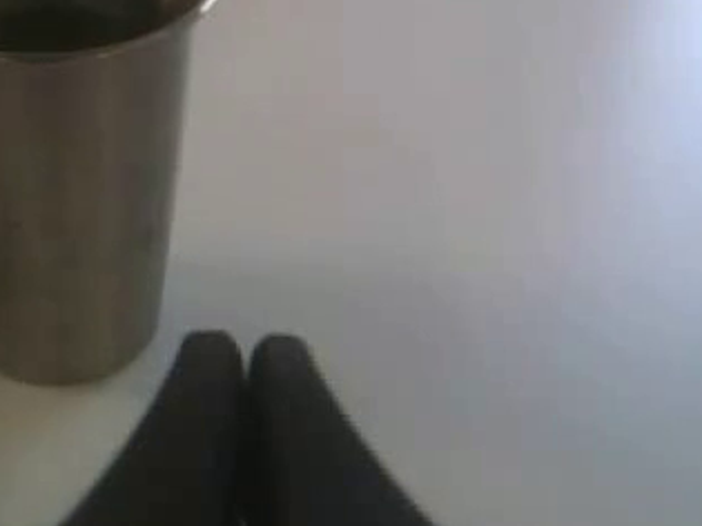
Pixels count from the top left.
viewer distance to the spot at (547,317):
378 mm
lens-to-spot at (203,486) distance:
86 mm
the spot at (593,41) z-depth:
520 mm
